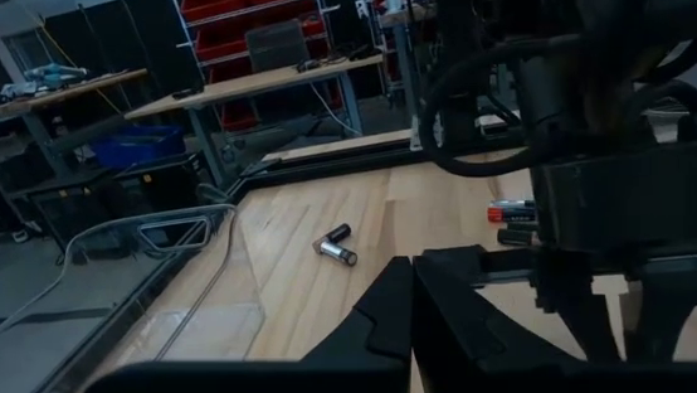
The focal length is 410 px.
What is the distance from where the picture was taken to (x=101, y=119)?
370.2 centimetres

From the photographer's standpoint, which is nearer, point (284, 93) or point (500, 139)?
point (500, 139)

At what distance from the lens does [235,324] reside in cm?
38.8

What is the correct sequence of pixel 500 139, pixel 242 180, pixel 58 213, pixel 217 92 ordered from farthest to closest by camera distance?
pixel 217 92 → pixel 58 213 → pixel 242 180 → pixel 500 139

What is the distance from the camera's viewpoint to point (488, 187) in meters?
0.512

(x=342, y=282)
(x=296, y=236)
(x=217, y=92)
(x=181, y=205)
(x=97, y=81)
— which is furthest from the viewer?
(x=97, y=81)

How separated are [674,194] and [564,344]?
17.8cm

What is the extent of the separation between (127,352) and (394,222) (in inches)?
11.98

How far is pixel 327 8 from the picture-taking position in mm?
3197

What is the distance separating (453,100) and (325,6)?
9.693ft

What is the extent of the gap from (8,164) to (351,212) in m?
3.629

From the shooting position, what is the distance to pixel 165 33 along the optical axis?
3663 millimetres

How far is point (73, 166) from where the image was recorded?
10.110ft

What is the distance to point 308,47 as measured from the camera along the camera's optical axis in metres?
3.242

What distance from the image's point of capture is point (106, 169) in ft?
8.745

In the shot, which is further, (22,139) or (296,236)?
(22,139)

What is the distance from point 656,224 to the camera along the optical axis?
14.0 centimetres

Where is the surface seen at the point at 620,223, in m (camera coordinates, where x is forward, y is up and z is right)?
(0.143, -0.010, 0.100)

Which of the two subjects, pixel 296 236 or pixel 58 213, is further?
pixel 58 213

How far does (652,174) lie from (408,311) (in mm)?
120

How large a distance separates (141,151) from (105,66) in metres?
1.441

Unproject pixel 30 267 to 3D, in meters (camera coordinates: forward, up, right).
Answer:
(2.770, -0.470, -2.091)

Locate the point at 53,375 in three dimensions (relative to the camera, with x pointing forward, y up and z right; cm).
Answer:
(35.8, -15.4, -25.3)
